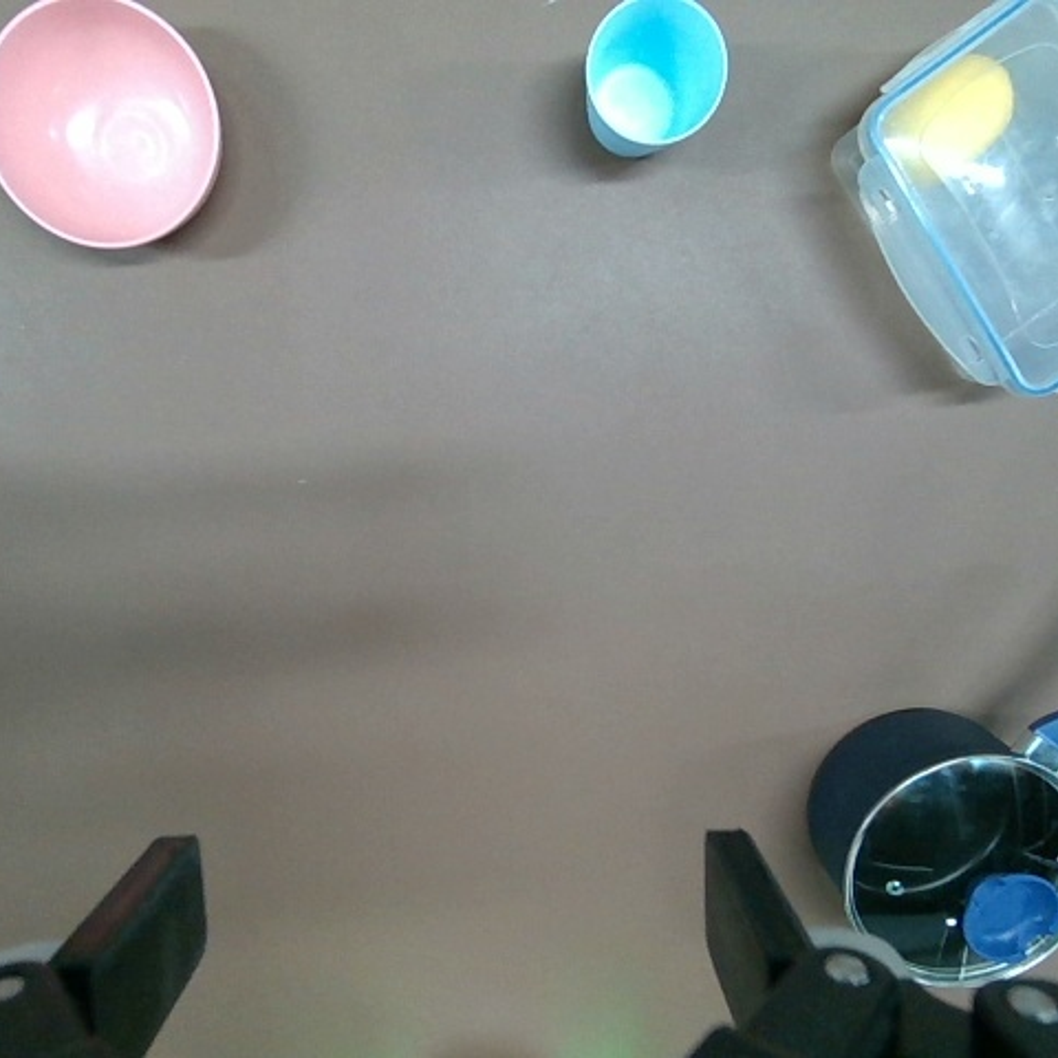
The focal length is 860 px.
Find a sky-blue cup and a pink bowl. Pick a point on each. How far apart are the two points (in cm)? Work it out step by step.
Sky-blue cup: at (657, 60), depth ≈ 51.7 cm
Pink bowl: at (100, 120), depth ≈ 51.9 cm
Difference across the image ≈ 34.3 cm
Depth difference = 51.9 − 51.7 = 0.2 cm
Straight-line distance = √(difference across the image² + depth difference²) = √(34.3² + 0.2²) = 34.3 cm
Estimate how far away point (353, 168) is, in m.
0.538
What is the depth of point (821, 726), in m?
0.623
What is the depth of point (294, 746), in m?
0.618
